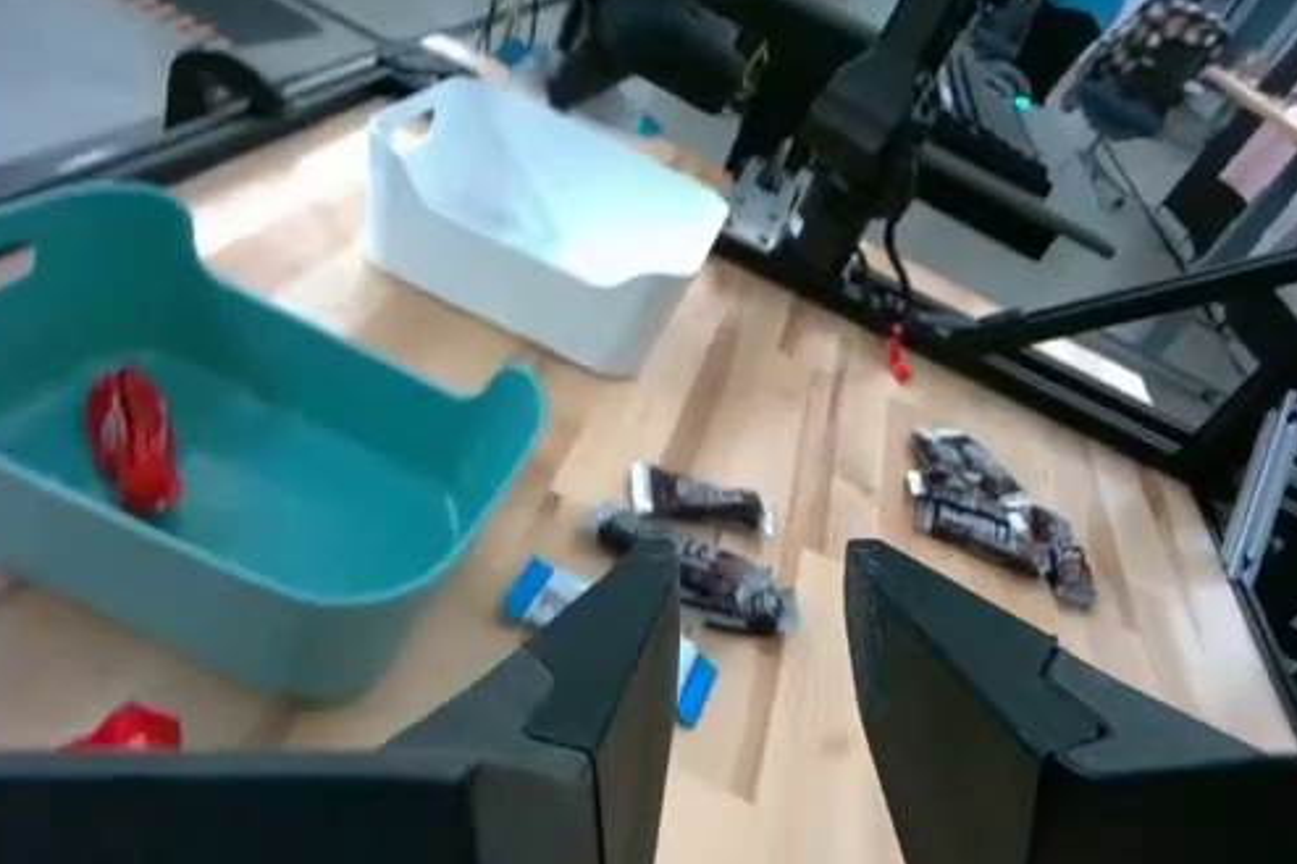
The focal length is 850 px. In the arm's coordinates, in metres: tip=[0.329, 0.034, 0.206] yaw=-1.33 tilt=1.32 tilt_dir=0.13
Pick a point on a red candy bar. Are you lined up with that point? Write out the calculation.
Red candy bar: at (129, 429)
Where the gripper would land if lowered straight down: below the image
Error right in the image ≈ -0.164 m
Error up in the image ≈ 0.181 m
Image right, in the arm's axes = (cos(yaw), sin(yaw)) = (cos(-1.33), sin(-1.33)) = (0.238, -0.971)
Image up, in the arm's axes = (-sin(yaw), cos(yaw)) = (0.971, 0.238)
Move = error right · image right + error up · image up = -0.164 · (0.238, -0.971) + 0.181 · (0.971, 0.238) = (0.137, 0.202) m
Goal = tip + move = (0.329, 0.034) + (0.137, 0.202) = (0.466, 0.236) m
Distance to move = √(0.137² + 0.202²) = 0.244 m
Lined up (within 0.02 m)? 0.244 ≥ 0.02, so no
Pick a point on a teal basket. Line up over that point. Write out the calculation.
Teal basket: at (350, 468)
Where the gripper would land if lowered straight down: below the image
Error right in the image ≈ -0.088 m
Error up in the image ≈ 0.211 m
Image right, in the arm's axes = (cos(yaw), sin(yaw)) = (cos(-1.33), sin(-1.33)) = (0.238, -0.971)
Image up, in the arm's axes = (-sin(yaw), cos(yaw)) = (0.971, 0.238)
Move = error right · image right + error up · image up = -0.088 · (0.238, -0.971) + 0.211 · (0.971, 0.238) = (0.184, 0.136) m
Goal = tip + move = (0.329, 0.034) + (0.184, 0.136) = (0.513, 0.170) m
Distance to move = √(0.184² + 0.136²) = 0.229 m
Lined up to begin with (within 0.02 m)? 0.229 ≥ 0.02, so no
